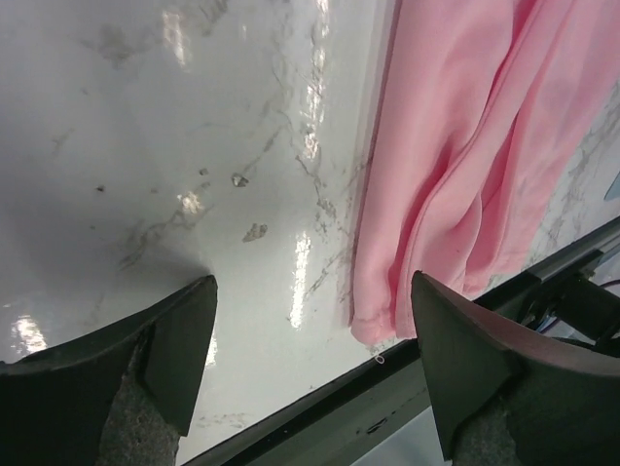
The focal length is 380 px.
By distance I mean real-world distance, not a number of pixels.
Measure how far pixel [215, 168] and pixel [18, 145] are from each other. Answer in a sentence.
The estimated distance from pixel [18, 145] to pixel [215, 168] is 0.052 meters.

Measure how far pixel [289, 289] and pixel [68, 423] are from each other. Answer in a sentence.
The estimated distance from pixel [68, 423] to pixel [289, 289] is 0.124 meters.

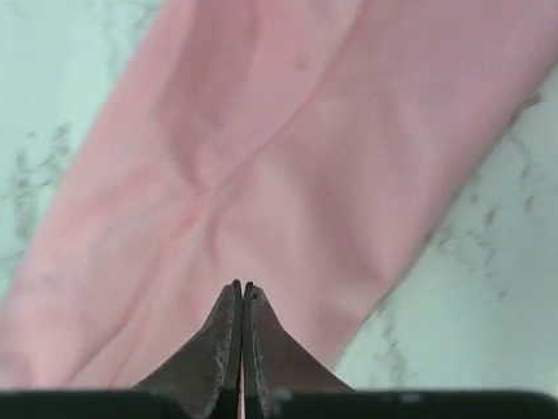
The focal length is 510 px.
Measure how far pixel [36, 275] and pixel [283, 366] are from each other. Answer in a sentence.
The estimated distance from pixel [283, 366] to pixel [36, 275] is 0.306 meters.

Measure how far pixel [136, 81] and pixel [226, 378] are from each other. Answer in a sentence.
The estimated distance from pixel [226, 378] to pixel [136, 81] is 0.266 meters.

